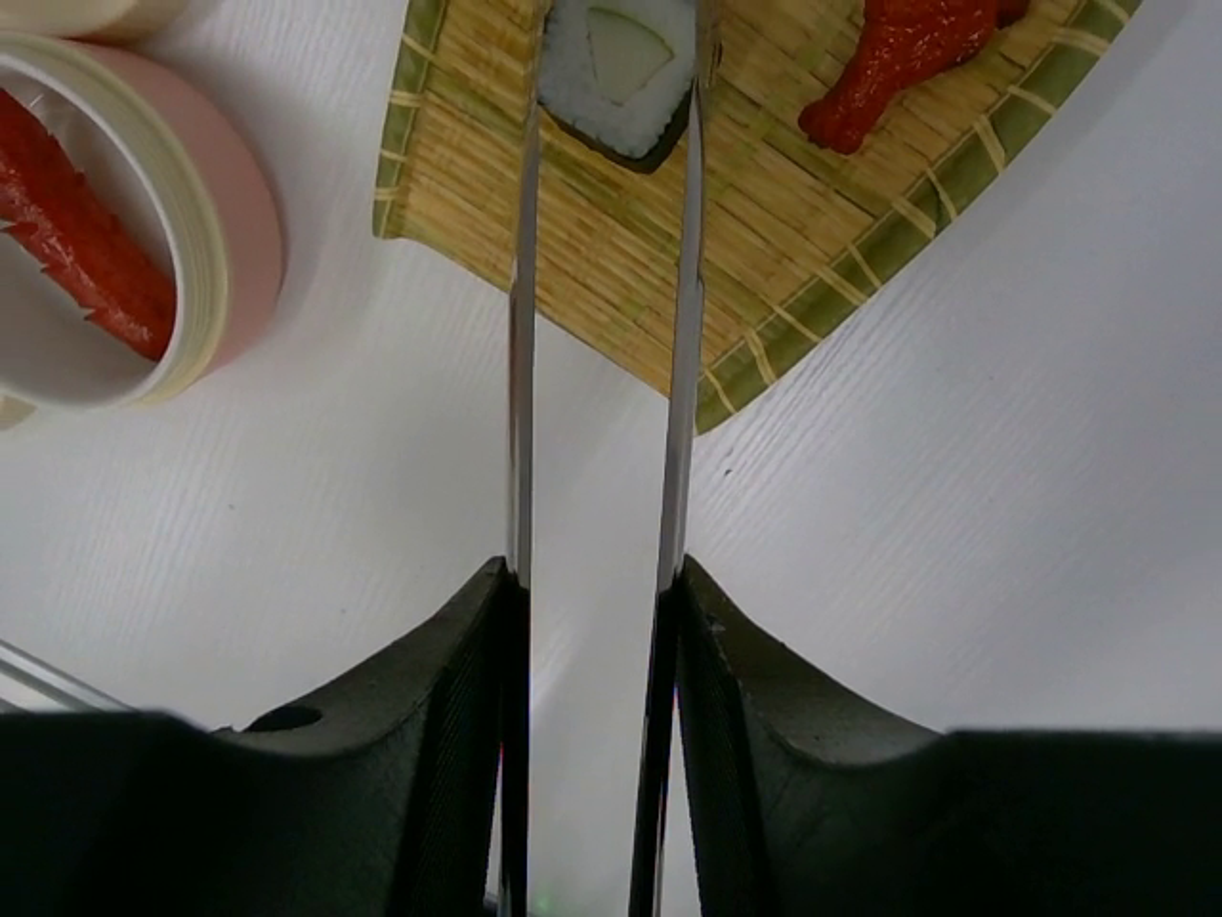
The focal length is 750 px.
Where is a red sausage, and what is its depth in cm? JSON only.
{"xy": [65, 228], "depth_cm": 23.6}
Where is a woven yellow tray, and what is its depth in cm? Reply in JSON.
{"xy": [812, 228], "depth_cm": 22.2}
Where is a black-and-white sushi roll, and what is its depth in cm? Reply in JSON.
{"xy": [617, 65], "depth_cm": 17.8}
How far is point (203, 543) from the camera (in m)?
0.34
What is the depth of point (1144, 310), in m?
0.24
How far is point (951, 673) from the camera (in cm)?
30.7
